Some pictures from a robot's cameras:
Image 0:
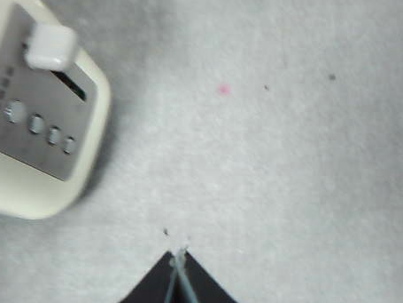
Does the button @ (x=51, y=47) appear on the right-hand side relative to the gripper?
no
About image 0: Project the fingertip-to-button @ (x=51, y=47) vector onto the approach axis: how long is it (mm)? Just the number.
124
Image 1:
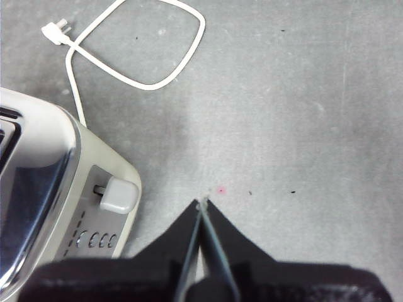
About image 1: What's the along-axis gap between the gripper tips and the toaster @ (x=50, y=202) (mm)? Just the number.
51
